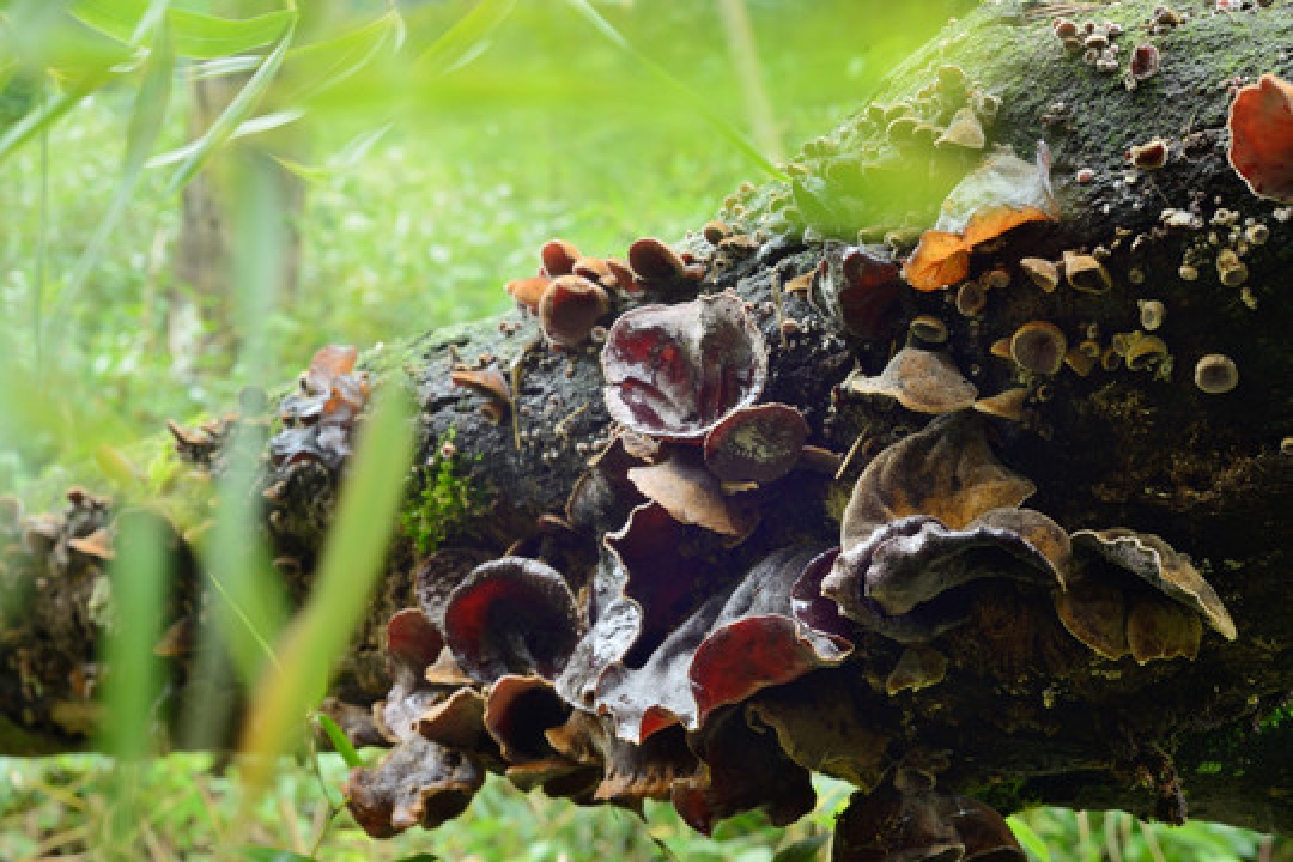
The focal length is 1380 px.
Operator: Let me know the depth of the red fungus near (683,367). In mm, please. No need to be exact. Use a full sentence.
Robot: Looking through the camera, the red fungus near (683,367) is about 419 millimeters away.
Operator: Report the point-to-point distance between the fungus cap near (920,381) and the brown bracket fungus near (932,480). In mm, please. No need to be exact. Reply in plain English.
Robot: Straight-line distance, the fungus cap near (920,381) to the brown bracket fungus near (932,480): 27 millimeters.
Operator: How far away does the point at (1119,724) sit from the point where this was shot, in mm? No need to be exact. Use a full sentence.
Robot: The z-distance from the camera to the point at (1119,724) is 394 millimeters.
Operator: So how far away from us is the fungus cap near (920,381) in this picture, in mm? No need to be exact. Use a full sentence.
Robot: The distance between the camera and the fungus cap near (920,381) comes out to 366 millimeters.
Operator: What's the camera's distance to the brown bracket fungus near (932,480), in mm? No need to be exact. Use a full sentence.
Robot: The depth of the brown bracket fungus near (932,480) is 371 millimeters.
Operator: How far into the scene is the point at (733,238), counting from the camera, in mm? No need to be exact. Use a full sentence.
Robot: The camera sees the point at (733,238) at a depth of 438 millimeters.
